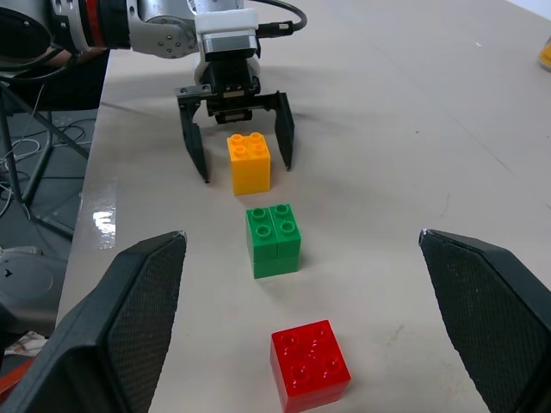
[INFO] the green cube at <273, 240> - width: 3.3cm
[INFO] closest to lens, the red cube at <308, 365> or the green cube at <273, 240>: The red cube
